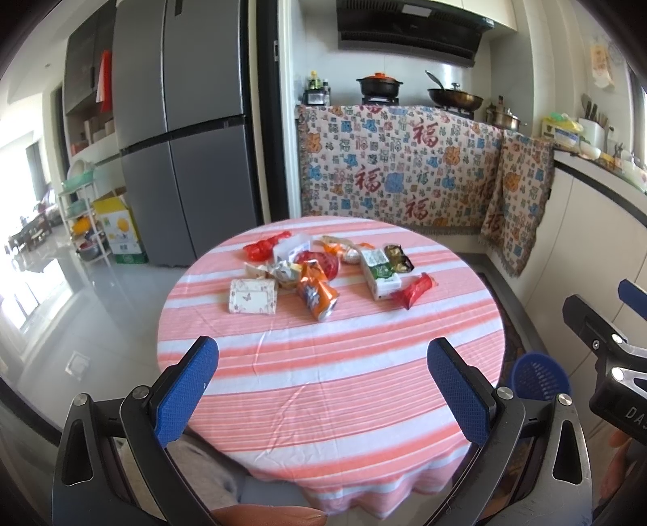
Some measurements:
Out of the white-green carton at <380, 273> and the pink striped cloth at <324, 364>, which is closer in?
The pink striped cloth.

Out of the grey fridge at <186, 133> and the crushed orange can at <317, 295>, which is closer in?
The crushed orange can.

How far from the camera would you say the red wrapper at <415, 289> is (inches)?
16.0 inches.

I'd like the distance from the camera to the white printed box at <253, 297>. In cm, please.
40.4 centimetres.

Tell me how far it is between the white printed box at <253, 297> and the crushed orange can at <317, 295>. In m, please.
0.114 metres.

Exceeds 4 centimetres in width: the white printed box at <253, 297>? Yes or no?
Yes.

